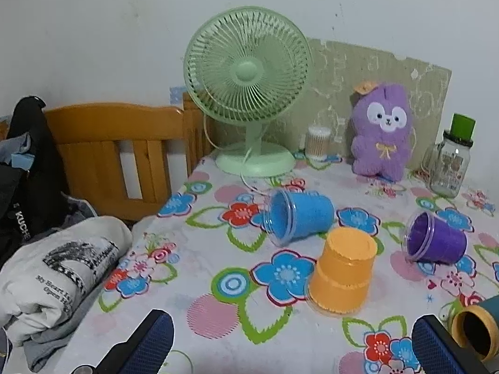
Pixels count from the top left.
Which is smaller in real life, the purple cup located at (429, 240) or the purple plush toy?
the purple cup
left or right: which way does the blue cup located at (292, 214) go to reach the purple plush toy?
right
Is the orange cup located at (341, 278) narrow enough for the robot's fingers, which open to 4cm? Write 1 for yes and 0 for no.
0
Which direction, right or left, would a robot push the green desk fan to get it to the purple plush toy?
right
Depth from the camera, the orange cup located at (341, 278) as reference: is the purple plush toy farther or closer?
farther
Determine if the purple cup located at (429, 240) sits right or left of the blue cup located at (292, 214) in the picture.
right
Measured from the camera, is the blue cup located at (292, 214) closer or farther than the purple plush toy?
closer
